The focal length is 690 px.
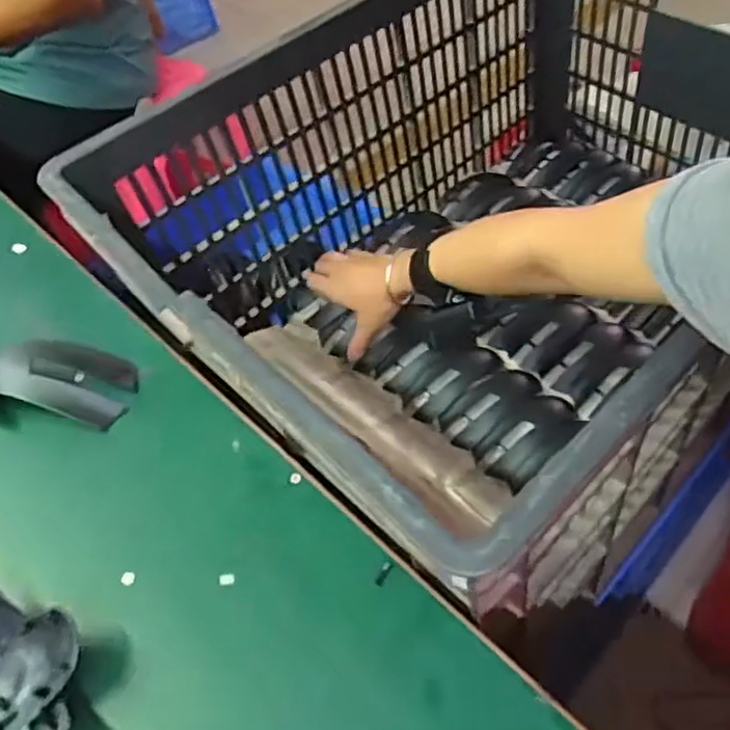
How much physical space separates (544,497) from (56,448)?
32.1 cm

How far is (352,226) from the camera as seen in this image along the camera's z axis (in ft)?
2.71

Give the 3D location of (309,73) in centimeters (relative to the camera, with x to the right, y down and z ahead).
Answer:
(-5.4, -28.8, 65.8)

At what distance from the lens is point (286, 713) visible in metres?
0.38

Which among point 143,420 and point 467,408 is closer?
point 143,420

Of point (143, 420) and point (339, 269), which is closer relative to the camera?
point (143, 420)

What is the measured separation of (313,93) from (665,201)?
449 millimetres

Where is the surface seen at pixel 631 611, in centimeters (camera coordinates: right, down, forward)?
(41.4, 37.5, 107.5)

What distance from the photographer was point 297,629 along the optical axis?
39.8 cm

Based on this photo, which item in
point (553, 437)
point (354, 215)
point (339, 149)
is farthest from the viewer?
point (354, 215)

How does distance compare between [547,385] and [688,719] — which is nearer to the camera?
[547,385]

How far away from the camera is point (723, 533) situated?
1.01 metres

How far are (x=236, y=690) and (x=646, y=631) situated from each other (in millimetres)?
843

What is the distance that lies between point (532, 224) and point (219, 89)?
32.4cm

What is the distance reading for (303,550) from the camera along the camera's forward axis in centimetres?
41.4

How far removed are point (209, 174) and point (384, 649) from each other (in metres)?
0.45

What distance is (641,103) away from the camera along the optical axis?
0.81 metres

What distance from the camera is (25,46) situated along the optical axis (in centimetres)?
107.5

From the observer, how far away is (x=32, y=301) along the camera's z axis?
57.7 cm

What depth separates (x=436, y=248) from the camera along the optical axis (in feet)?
1.91

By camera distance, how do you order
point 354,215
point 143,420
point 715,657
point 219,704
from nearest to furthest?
point 219,704
point 143,420
point 354,215
point 715,657

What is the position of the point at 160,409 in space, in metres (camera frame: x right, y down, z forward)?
(-0.137, 0.027, 0.494)

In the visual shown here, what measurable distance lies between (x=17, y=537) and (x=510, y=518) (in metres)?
0.30
